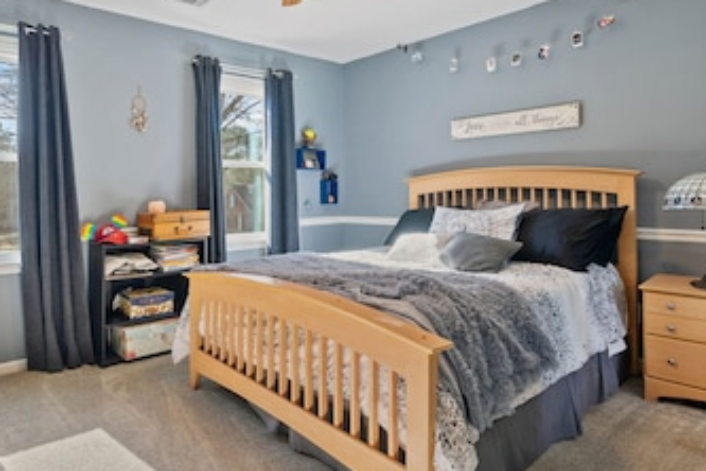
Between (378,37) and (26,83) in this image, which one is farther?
(378,37)

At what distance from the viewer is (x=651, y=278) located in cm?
326

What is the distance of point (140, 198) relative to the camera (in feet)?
12.2

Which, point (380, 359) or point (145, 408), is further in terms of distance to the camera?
point (145, 408)

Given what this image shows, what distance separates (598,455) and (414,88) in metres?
3.19

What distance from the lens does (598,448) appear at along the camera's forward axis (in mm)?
2543

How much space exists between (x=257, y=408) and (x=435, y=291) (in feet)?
3.40

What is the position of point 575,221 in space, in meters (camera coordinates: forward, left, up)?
(3.24, -1.31, 0.11)

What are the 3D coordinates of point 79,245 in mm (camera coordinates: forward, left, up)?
(3264, 1873, -58)

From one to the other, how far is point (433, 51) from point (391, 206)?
4.79 feet

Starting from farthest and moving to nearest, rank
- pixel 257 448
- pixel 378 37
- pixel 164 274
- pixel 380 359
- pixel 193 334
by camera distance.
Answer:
pixel 378 37, pixel 164 274, pixel 193 334, pixel 257 448, pixel 380 359

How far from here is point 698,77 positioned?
10.5 feet

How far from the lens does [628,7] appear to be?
338 cm

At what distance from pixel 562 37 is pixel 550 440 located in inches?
105

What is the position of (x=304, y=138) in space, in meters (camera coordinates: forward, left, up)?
(4.82, 0.50, 0.95)

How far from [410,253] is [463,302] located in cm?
130

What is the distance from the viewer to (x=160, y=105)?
147 inches

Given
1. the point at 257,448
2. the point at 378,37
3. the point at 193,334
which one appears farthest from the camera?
the point at 378,37

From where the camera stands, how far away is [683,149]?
330 centimetres

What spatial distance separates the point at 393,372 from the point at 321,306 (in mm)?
399

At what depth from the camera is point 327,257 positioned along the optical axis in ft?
11.2

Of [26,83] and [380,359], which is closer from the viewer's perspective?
[380,359]

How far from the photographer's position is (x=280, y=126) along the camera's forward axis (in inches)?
178
